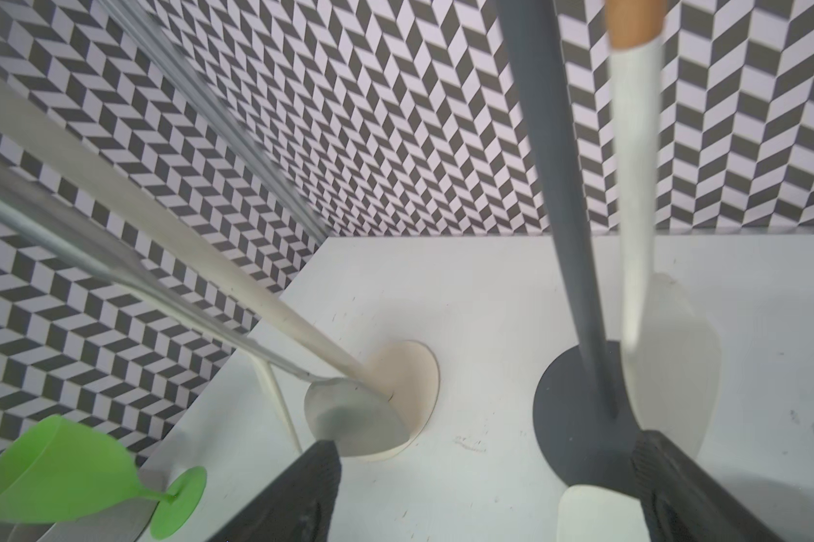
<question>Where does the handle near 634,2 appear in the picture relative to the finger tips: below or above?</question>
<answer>Above.</answer>
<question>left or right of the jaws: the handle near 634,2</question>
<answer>Right.</answer>
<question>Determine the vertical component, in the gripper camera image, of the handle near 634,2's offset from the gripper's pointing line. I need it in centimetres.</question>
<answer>Up by 10.5 centimeters.</answer>
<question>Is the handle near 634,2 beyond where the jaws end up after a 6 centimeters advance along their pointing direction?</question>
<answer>No.</answer>
